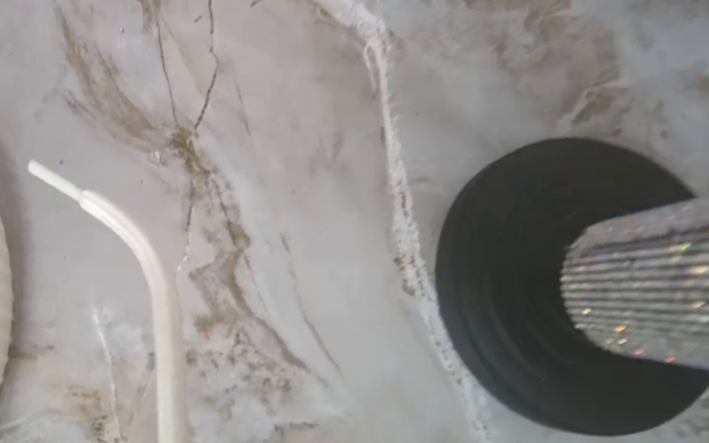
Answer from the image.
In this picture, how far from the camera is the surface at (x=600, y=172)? Roughly 28.3cm from the viewpoint.
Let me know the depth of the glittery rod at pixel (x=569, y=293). About 20.7cm from the camera.
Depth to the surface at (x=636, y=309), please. I'd say 17.3cm.
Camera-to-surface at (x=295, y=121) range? 27.2cm.
